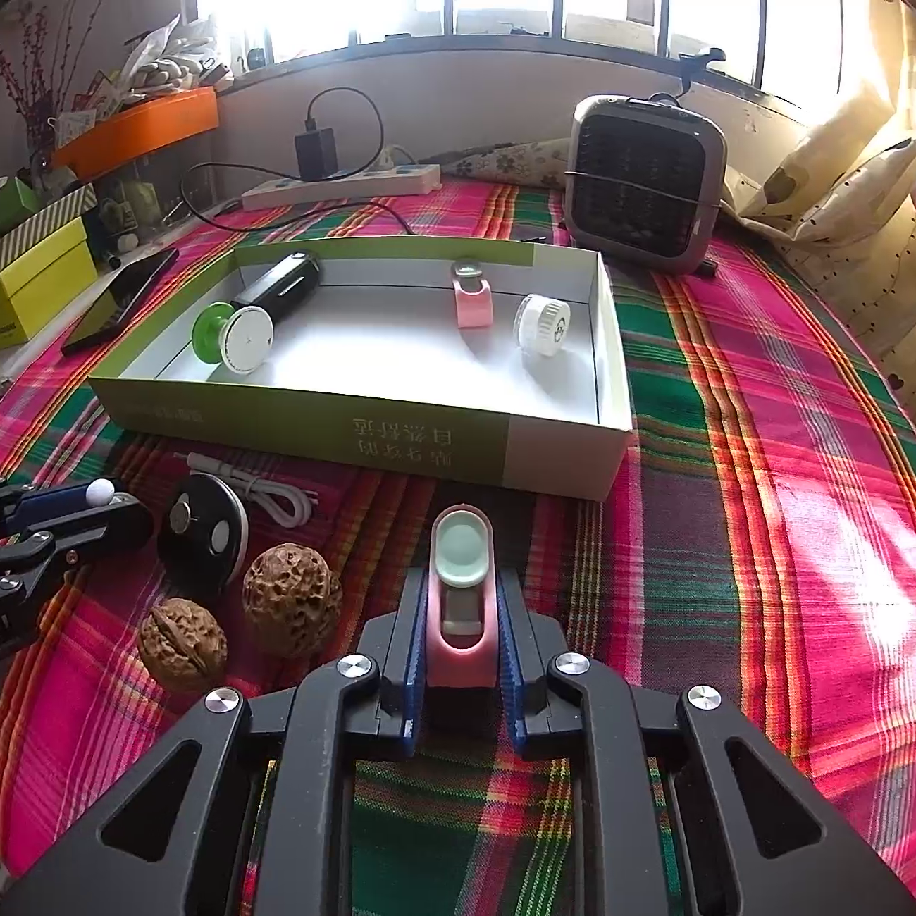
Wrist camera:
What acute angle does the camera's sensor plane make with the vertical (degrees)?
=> ~49°
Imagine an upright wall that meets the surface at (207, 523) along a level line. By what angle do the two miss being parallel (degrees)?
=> ~67°
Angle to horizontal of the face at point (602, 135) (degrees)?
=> ~86°
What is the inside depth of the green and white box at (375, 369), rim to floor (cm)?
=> ~3.5 cm
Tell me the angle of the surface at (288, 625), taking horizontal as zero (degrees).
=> ~49°
